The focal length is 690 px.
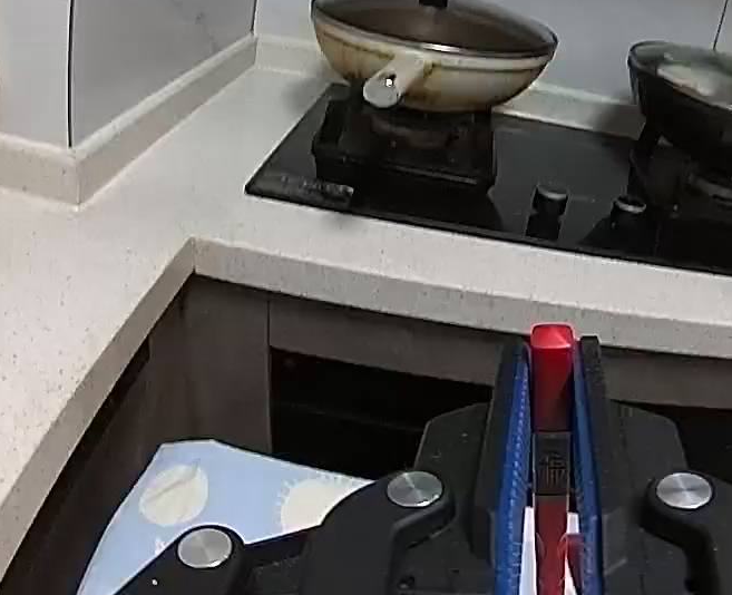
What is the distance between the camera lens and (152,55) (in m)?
0.768

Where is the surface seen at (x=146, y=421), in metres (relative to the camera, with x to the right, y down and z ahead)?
(-0.205, 0.117, 0.605)

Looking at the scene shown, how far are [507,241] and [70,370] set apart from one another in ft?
1.492

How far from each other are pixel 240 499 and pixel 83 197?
363 millimetres

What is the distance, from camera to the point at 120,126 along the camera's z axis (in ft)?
2.347

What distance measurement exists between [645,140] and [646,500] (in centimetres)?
97.6

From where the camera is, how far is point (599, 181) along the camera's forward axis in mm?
873

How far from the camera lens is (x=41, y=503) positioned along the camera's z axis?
40.7 centimetres

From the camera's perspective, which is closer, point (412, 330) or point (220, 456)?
point (220, 456)

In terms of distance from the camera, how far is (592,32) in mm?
1022

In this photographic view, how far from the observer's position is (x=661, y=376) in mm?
661

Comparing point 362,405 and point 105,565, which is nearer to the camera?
point 105,565

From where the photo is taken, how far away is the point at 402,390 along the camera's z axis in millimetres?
721

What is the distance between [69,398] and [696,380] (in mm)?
592

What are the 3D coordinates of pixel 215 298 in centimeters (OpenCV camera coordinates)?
(-15.4, 0.4, 69.0)

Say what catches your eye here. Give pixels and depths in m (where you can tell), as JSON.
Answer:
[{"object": "red chopstick", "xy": [552, 525]}, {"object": "black pan", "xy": [728, 113], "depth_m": 0.700}, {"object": "lidded wok", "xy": [432, 57]}]

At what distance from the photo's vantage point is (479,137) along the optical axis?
0.904m

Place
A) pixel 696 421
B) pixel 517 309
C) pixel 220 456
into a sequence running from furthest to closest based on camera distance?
pixel 696 421
pixel 517 309
pixel 220 456
